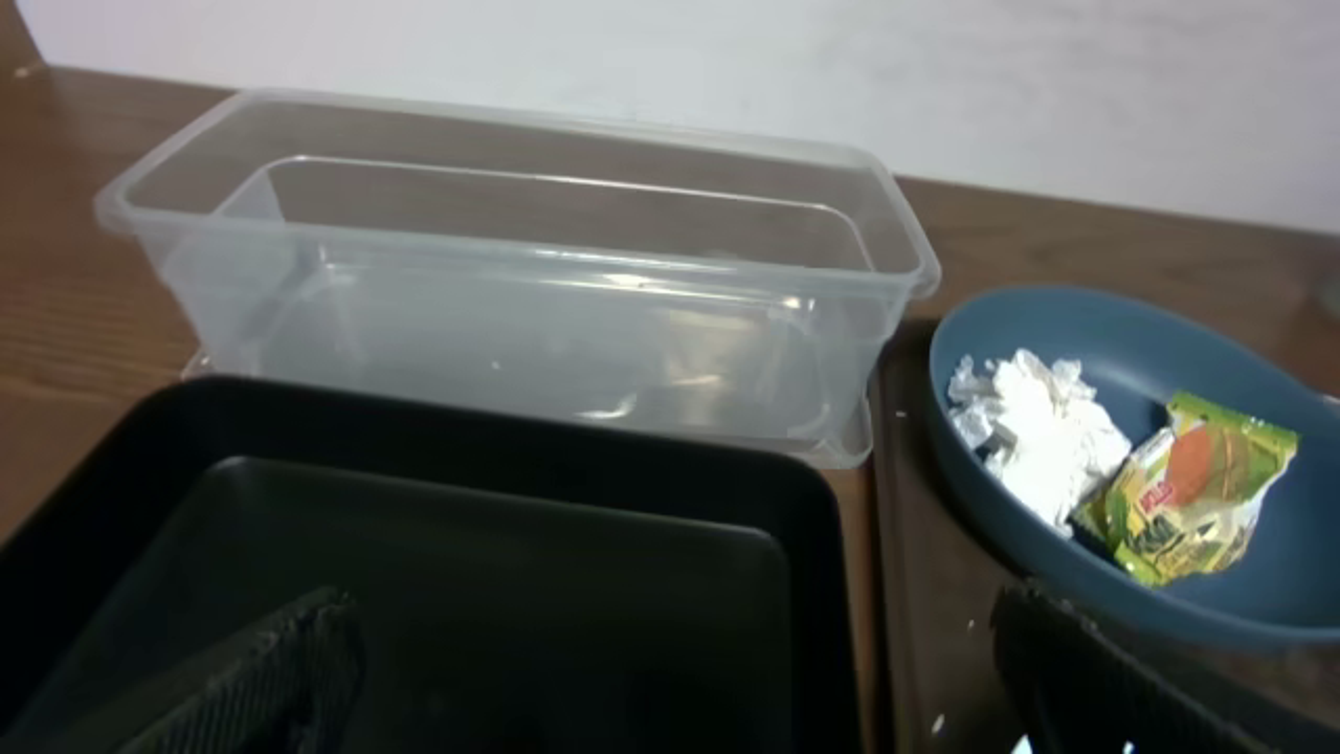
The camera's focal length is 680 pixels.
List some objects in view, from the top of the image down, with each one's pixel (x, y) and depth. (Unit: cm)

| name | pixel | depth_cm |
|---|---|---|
| clear plastic lid | [721, 202] | 37.3 |
| clear plastic container | [738, 290] | 26.3 |
| crumpled white tissue | [1043, 432] | 30.3 |
| green snack packet | [1190, 497] | 31.3 |
| dark brown tray | [941, 583] | 28.4 |
| black baking tray | [520, 585] | 26.3 |
| blue bowl | [1286, 587] | 28.6 |

